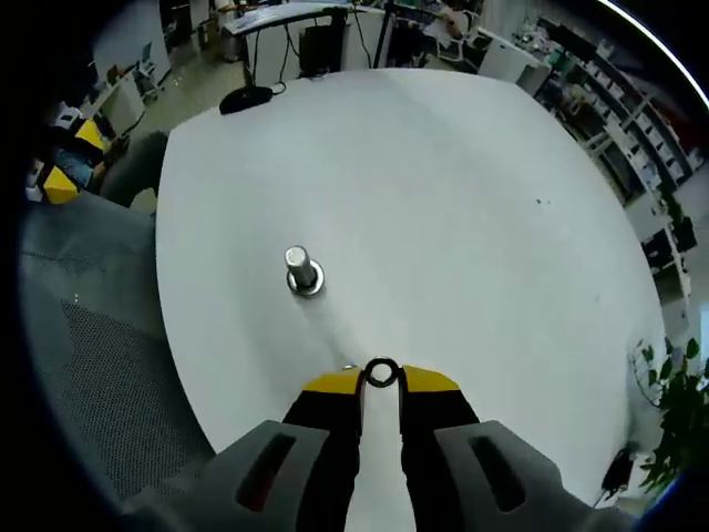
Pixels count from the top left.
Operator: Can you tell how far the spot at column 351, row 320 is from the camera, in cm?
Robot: 22.4 cm
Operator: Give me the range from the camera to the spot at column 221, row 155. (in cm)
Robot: 28.1 cm
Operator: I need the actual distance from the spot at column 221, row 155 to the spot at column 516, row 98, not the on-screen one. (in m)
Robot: 0.893 m
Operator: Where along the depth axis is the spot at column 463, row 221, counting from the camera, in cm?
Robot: 28.7 cm
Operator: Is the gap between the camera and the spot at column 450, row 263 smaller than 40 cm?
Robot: yes
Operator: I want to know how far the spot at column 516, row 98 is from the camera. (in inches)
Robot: 21.4 in
